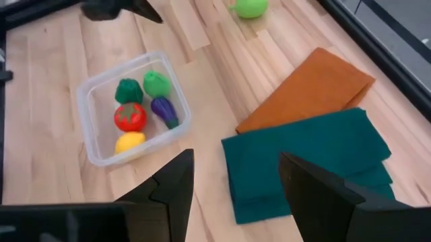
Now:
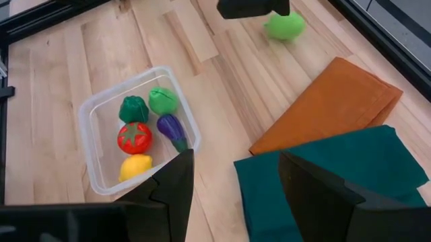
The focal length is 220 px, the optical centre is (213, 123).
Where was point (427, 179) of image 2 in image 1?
[390, 153]
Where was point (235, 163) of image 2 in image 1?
[222, 141]
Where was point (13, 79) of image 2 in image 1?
[11, 64]
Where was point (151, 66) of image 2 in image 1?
[145, 51]
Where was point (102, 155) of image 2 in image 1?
[97, 135]
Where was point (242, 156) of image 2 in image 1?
[228, 134]
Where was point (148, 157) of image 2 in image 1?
[142, 134]
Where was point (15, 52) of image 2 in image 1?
[13, 37]
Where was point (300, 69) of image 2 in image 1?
[284, 58]
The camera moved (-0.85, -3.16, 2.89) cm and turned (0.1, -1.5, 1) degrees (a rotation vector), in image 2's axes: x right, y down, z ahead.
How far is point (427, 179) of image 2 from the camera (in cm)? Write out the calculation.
Match in image 1: (390, 153)
Lens distortion: small
With the camera's turn undone = (390, 153) rotated by (-0.1, 1.5, -1) degrees = (400, 151)
Parallax in y = 151 − 179 = -28 px
Pixels from centre = 151 − 123 = 28 px
Depth = (focal length × move down − pixels from centre × move ahead) / parallax = (220 × (-3.16) − 28 × 2.89) / (-28) = (-695.2 − 80.92) / (-28) = -776.12 / (-28) = 27.7 cm
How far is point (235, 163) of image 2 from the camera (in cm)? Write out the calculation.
Match in image 1: (222, 141)
Lens distortion: small
With the camera's turn undone = (222, 141) rotated by (-0.1, 1.5, -1) degrees = (228, 141)
Parallax in y = 141 − 163 = -22 px
Pixels from centre = 141 − 123 = 18 px
Depth = (focal length × move down − pixels from centre × move ahead) / parallax = (220 × (-3.16) − 18 × 2.89) / (-22) = (-695.2 − 52.02) / (-22) = -747.22 / (-22) = 34.0 cm
